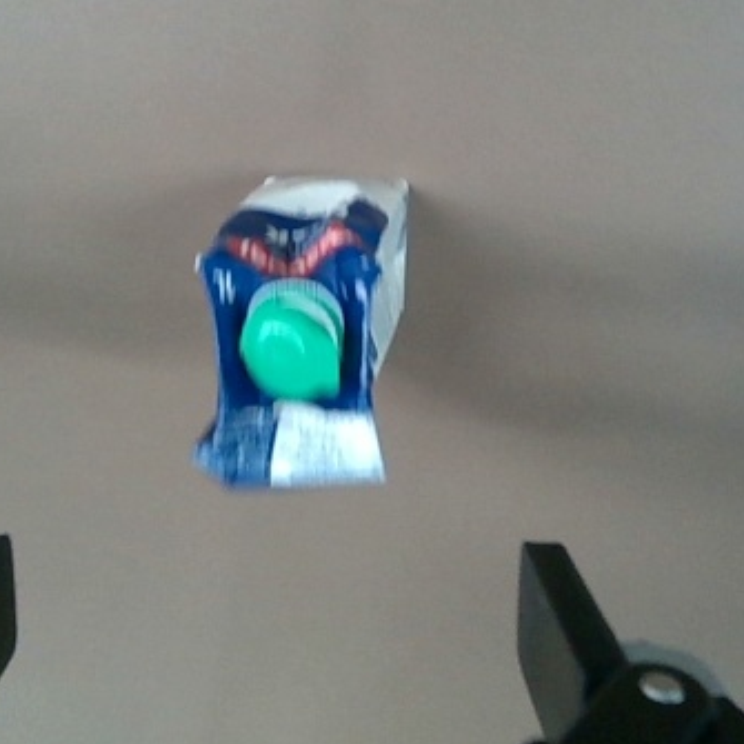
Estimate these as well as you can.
### how far ahead along the gripper direction is the milk at pixel x=300, y=336
(in inches) Roughly is fine.
Approximately 4 inches

### quick one: wrist camera frame, up or down for the fingers to point at the milk at pixel x=300, y=336
Up

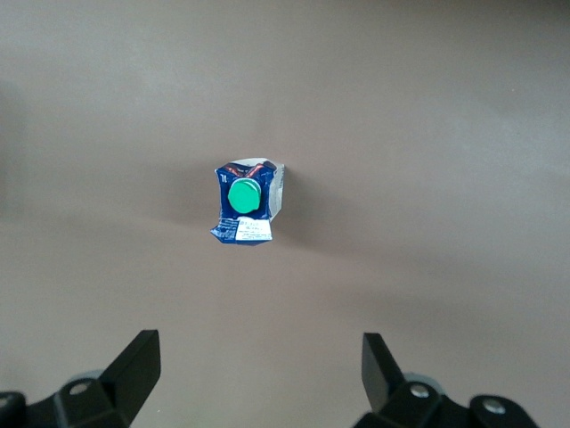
### how far ahead along the gripper direction is the milk at pixel x=247, y=203
(in inches) Roughly is fine.
Approximately 7 inches

### quick one: wrist camera frame, up or down for the fingers to point at the milk at pixel x=247, y=203
Up

